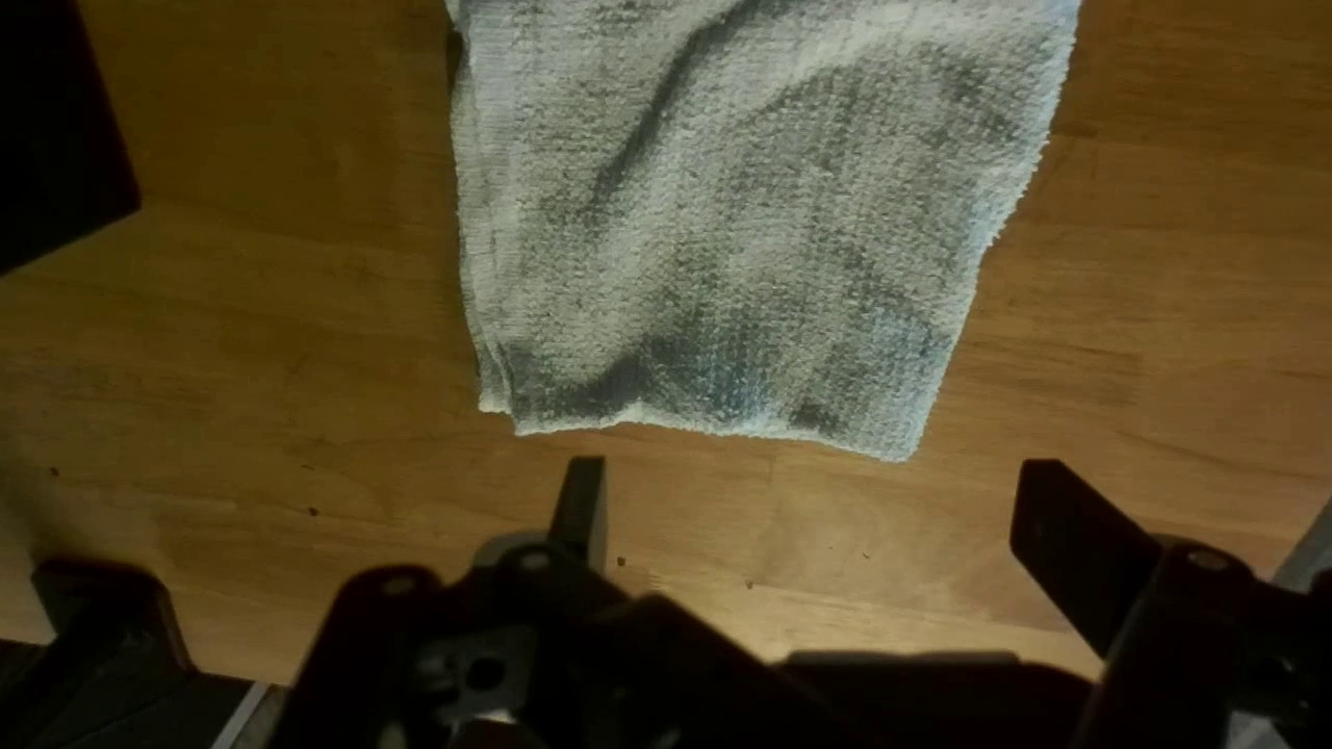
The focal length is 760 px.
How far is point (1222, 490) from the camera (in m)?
0.328
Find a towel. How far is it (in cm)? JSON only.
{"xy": [746, 162], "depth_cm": 25.5}
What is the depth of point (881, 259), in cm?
26.0
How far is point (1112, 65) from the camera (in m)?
0.246
